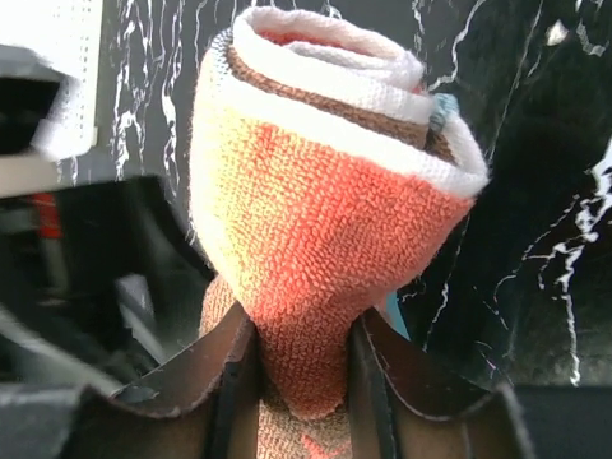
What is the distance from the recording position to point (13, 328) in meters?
0.163

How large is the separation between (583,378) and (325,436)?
10.1 cm

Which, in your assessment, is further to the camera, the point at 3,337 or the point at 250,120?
the point at 3,337

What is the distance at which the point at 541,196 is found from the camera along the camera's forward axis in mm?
183

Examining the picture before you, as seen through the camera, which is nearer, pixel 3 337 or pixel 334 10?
pixel 3 337

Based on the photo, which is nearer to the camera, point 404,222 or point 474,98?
point 404,222

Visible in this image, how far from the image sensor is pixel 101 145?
0.496 metres

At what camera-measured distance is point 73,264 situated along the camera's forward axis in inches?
8.65

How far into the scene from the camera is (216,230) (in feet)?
0.358

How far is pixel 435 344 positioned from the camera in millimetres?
219

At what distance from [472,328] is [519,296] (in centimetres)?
2.5

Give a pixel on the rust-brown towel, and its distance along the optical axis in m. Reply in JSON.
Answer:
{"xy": [318, 193], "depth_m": 0.096}

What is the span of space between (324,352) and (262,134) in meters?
0.054

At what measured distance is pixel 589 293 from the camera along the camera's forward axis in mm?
172

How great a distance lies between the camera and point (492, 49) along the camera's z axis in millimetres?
194

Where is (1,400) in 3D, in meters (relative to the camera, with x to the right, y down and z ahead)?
(-0.021, 0.012, 0.034)

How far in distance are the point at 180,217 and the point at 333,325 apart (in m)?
0.289

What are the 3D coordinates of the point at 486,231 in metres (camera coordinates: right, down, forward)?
(0.072, 0.001, 0.199)
